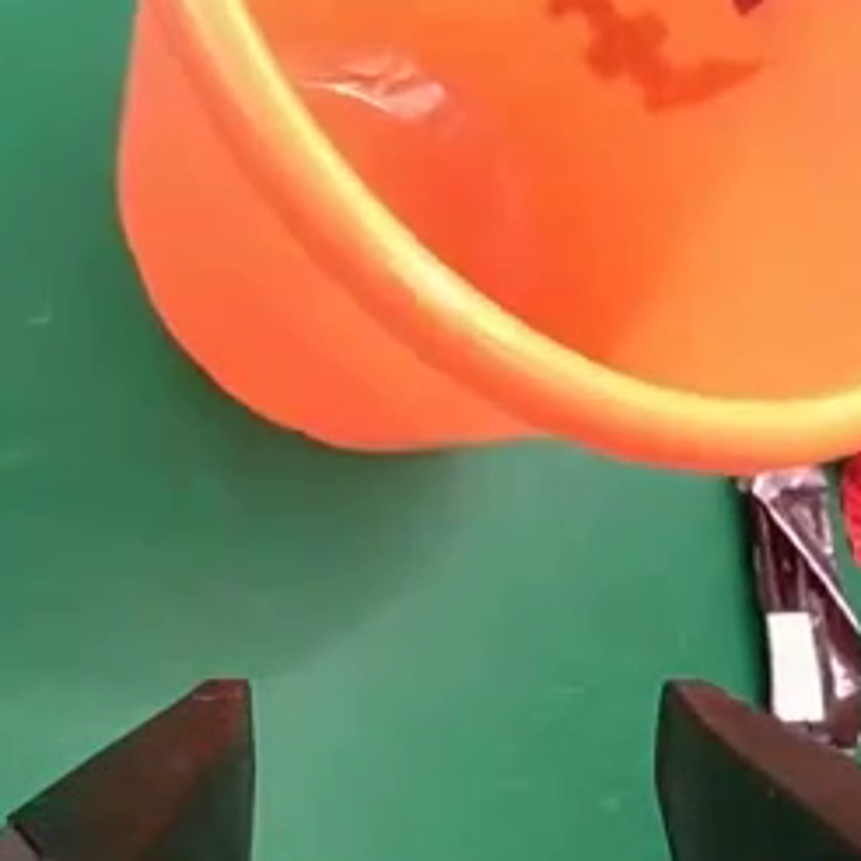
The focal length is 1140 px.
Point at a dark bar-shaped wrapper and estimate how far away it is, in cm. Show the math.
Pixel: (817, 642)
Edges: (765, 618), (848, 606)
Span in the image = √((848 − 765)² + (618 − 606)²) = 84 px
True span ≈ 2.4 cm
Depth = focal length × true span / span in the image = 1140 × 2.4 / 84 = 32.6 cm
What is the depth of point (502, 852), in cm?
27.9
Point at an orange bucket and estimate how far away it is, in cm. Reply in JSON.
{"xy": [544, 197], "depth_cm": 28.0}
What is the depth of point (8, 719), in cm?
23.7
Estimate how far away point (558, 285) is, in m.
0.28
